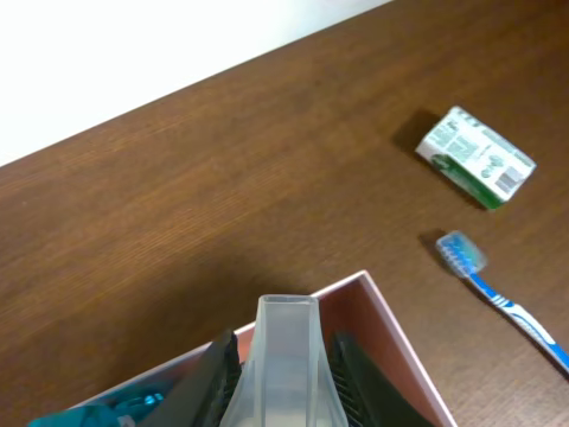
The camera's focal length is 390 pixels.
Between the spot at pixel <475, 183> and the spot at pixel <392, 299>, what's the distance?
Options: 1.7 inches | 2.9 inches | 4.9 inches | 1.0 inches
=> 4.9 inches
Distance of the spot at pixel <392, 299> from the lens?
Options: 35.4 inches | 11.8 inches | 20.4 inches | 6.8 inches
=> 11.8 inches
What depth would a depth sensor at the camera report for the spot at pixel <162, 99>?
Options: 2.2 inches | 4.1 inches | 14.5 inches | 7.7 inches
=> 14.5 inches
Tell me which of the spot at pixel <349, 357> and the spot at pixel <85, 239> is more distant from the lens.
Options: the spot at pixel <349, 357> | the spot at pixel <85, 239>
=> the spot at pixel <85, 239>
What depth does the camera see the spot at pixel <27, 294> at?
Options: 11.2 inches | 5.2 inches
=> 11.2 inches
